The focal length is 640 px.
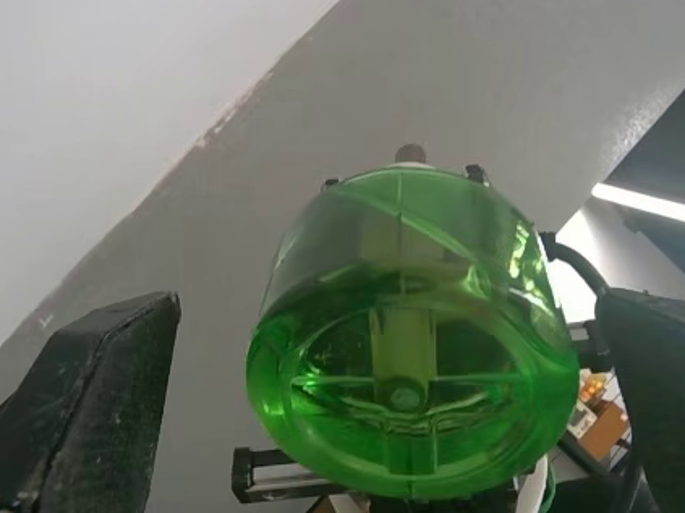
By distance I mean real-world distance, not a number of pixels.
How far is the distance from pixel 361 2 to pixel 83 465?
64.7cm

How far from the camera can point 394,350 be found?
0.089 meters

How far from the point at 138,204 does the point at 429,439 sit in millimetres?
582

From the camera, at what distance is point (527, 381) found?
3.59 inches

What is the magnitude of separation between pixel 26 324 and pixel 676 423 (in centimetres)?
65.8

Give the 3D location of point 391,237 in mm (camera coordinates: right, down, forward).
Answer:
(7, -3, 91)

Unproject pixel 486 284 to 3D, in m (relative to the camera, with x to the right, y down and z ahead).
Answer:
(0.020, 0.004, 0.087)

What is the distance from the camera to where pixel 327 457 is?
0.101 meters

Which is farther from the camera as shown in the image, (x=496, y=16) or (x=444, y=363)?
(x=496, y=16)

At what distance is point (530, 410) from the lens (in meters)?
0.093

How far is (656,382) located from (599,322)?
14mm

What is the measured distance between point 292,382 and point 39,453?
0.132 feet

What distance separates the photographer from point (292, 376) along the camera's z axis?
9.5 cm

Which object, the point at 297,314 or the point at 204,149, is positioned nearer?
the point at 297,314

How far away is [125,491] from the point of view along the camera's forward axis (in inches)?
3.07

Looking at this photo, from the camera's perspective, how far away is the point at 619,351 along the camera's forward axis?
0.093 m

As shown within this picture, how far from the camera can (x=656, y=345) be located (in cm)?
8.7

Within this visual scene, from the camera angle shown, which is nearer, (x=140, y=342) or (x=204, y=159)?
(x=140, y=342)

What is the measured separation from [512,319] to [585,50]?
751 millimetres

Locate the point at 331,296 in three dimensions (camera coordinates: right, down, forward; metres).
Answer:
(-0.002, 0.006, 0.087)

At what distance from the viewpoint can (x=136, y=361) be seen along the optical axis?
0.278ft
